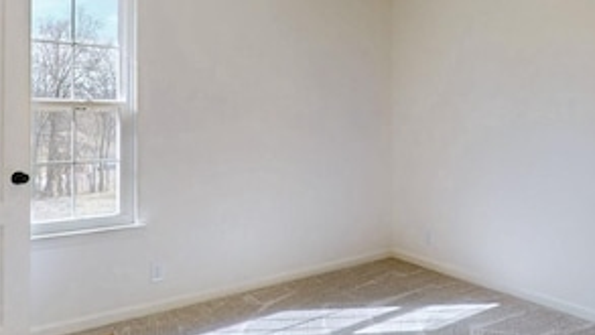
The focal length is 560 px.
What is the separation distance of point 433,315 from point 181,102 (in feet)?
6.72

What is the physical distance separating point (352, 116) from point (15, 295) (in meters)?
2.52

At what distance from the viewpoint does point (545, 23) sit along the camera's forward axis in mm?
3304

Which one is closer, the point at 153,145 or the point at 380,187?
the point at 153,145

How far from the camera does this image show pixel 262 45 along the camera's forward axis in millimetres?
3952

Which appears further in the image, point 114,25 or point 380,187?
point 380,187

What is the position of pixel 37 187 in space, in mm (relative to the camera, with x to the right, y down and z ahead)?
(-1402, 96, 3327)

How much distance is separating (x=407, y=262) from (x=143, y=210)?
6.84 feet

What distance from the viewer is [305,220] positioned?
4.27 metres

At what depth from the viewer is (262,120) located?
4.01 metres

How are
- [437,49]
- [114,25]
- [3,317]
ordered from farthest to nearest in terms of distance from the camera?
[437,49]
[114,25]
[3,317]

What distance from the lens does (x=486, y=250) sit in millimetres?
3856

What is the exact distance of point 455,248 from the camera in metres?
4.11

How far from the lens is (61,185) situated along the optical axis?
3.40 m

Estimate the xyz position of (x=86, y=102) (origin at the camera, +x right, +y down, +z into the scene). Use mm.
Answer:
(-1194, -389, 3404)

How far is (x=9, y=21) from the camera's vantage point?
9.20 ft

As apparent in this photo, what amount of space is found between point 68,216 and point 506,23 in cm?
297

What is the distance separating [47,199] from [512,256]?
2.87m

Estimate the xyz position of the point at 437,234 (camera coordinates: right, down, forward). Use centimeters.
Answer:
(110, 51, 426)

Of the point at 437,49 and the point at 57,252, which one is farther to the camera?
the point at 437,49

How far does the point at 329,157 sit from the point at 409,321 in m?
1.50

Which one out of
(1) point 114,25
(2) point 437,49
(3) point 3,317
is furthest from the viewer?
(2) point 437,49

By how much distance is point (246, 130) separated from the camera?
155 inches
